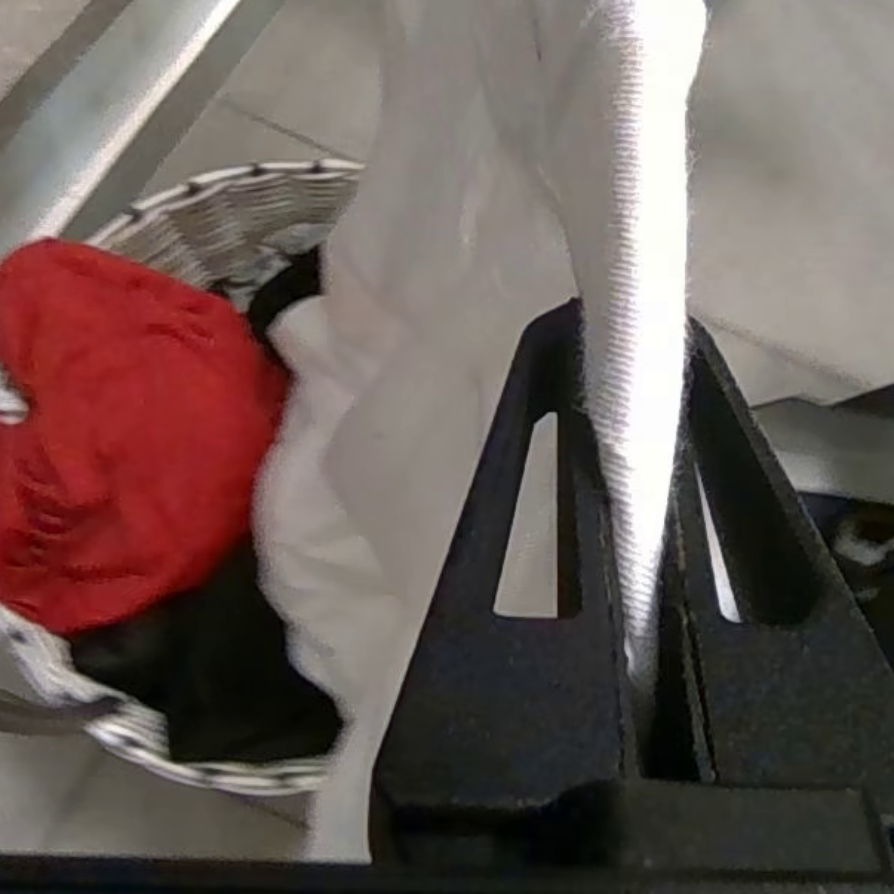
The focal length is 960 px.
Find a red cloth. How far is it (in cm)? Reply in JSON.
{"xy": [146, 377], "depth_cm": 51.0}
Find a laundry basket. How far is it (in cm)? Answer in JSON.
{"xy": [218, 232], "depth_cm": 62.9}
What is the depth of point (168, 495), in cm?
50.2
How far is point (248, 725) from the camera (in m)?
0.477
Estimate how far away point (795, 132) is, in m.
1.190
